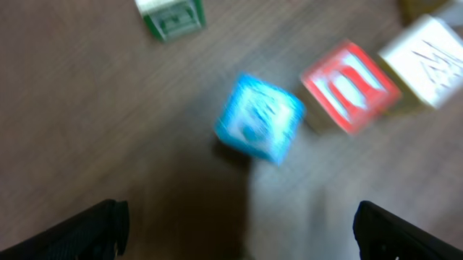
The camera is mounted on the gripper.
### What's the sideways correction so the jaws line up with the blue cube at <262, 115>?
right by 1.4 centimeters

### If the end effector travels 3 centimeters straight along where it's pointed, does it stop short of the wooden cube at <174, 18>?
yes

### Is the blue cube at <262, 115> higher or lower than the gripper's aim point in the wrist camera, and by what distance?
up by 3.3 centimeters

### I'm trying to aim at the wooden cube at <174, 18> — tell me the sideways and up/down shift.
left by 2.9 centimeters, then up by 7.1 centimeters

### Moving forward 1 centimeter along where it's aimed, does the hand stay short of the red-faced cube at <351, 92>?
yes

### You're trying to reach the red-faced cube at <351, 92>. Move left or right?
right

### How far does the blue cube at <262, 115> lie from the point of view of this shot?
10.1 centimeters

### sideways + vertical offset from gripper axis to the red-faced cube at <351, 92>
right by 5.2 centimeters, then up by 4.2 centimeters

